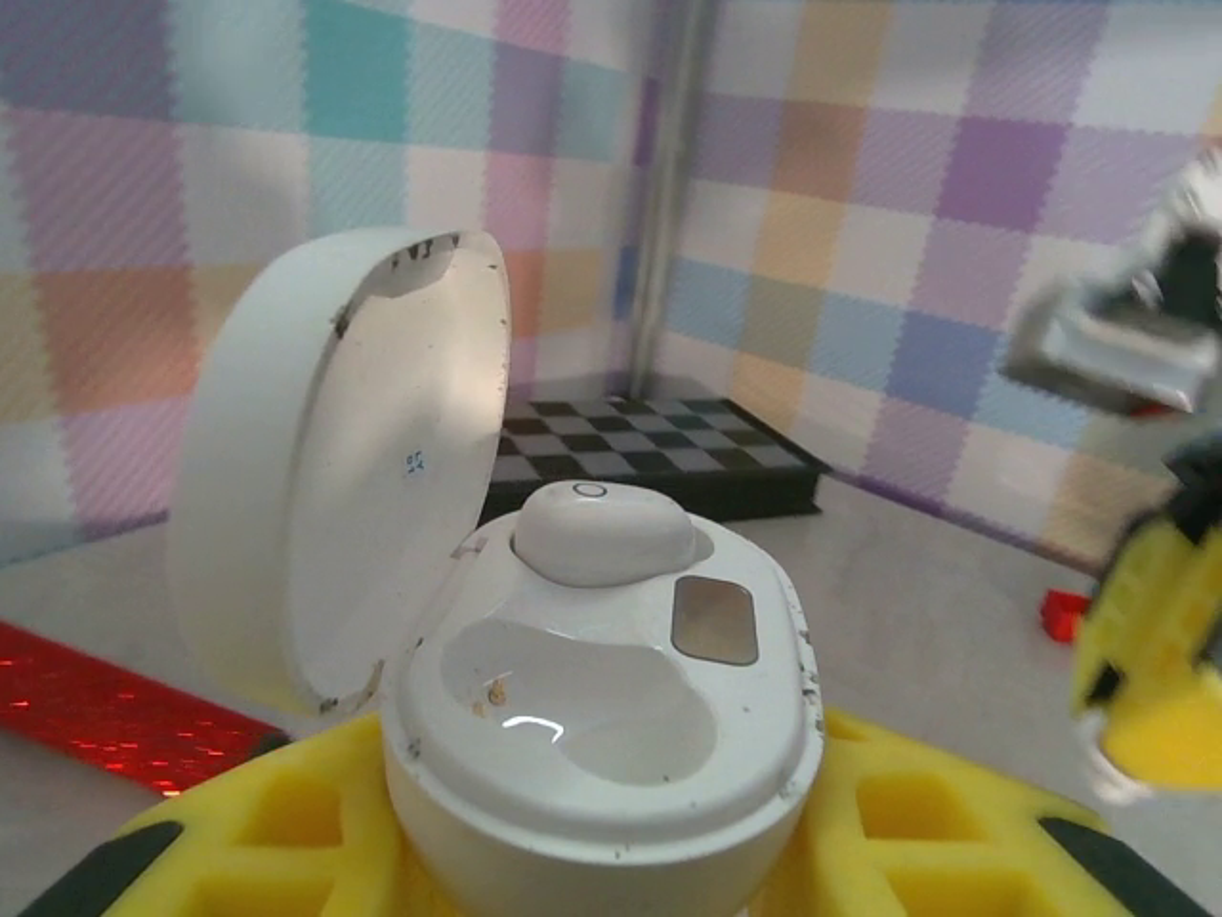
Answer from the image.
Ignoring horizontal offset, is the chessboard at pixel (707, 453) down or up from the charging case at pixel (604, 749) in the frame? Return JSON. Answer: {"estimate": "up"}
Hey, in this wrist-cam shot, is the charging case at pixel (604, 749) down or up from the earbud? Return JSON. Answer: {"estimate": "down"}
Tell me whether the charging case at pixel (604, 749) has to head closer to the camera or farther from the camera to reach the chessboard at pixel (707, 453). Return JSON. Answer: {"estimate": "farther"}
The earbud is the target. Does the chessboard at pixel (707, 453) need to go farther from the camera or closer to it to reach it? Answer with one word. Return JSON. Answer: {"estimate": "closer"}
